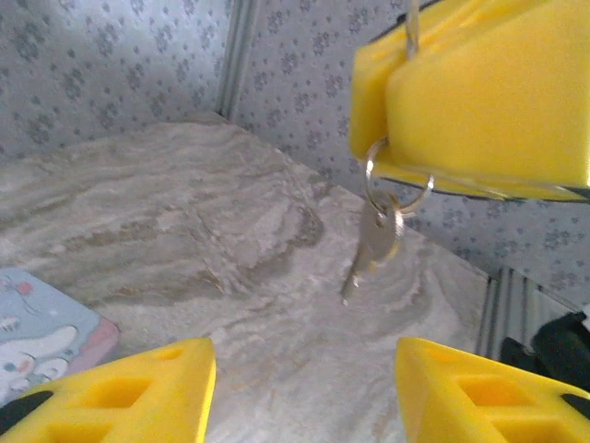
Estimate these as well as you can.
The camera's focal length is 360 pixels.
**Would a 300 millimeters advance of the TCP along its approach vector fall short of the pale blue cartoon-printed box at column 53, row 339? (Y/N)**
N

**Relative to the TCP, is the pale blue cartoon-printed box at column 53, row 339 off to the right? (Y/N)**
N

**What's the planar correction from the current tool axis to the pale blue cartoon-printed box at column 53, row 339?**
199 millimeters left and 136 millimeters down

